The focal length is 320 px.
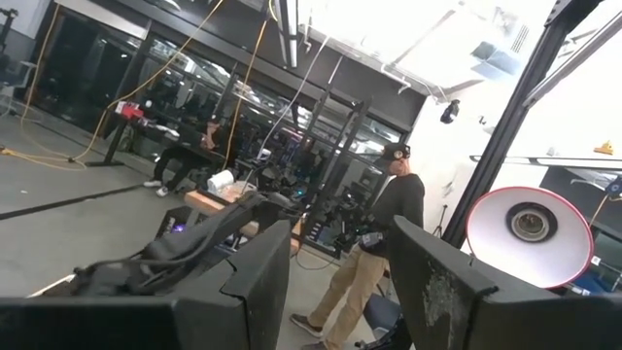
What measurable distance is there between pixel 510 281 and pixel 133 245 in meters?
3.129

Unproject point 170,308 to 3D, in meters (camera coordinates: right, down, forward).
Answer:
(-0.016, 0.014, 0.034)

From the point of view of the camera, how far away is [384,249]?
2.118m

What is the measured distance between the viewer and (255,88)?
462.6cm

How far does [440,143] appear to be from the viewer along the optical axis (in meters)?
4.559

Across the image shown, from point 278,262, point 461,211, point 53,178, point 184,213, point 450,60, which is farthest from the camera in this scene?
point 450,60

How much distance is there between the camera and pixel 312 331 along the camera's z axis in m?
2.638

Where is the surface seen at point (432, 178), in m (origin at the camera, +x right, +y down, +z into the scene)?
(1.754, 0.006, 4.591)

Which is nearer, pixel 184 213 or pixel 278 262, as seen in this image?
pixel 278 262

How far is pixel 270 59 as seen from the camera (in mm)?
4604

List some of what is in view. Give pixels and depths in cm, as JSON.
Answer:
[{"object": "person", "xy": [374, 254], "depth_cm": 213.9}]

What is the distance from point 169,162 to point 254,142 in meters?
1.225

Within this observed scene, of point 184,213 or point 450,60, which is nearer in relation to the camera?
point 184,213

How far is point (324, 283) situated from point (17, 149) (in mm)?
3703

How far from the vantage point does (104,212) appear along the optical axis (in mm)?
3007

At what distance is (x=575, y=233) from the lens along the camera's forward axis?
36.6 cm

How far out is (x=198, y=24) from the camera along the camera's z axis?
4.536 meters

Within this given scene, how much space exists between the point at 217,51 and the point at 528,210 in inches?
191.85
